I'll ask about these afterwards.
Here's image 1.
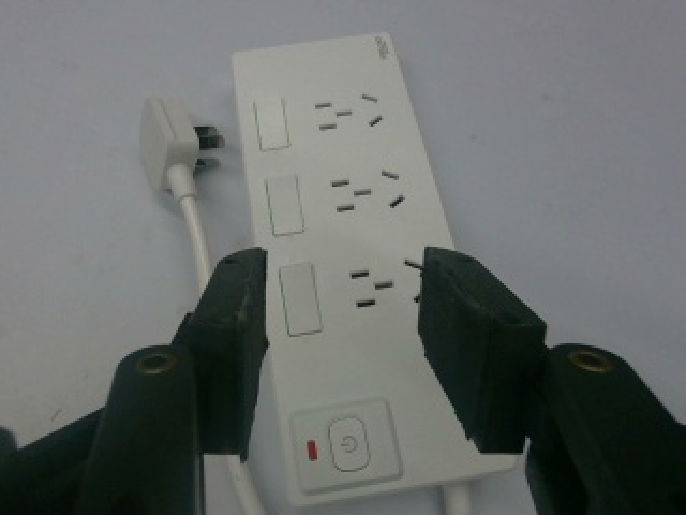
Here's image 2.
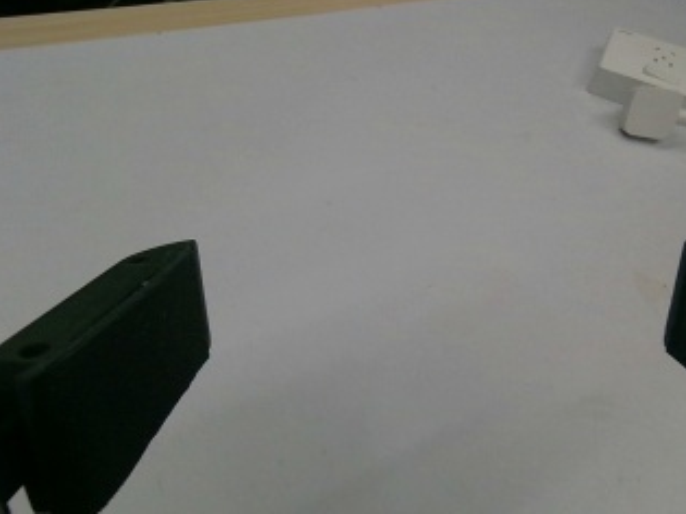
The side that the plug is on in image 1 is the left.
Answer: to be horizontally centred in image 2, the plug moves left.
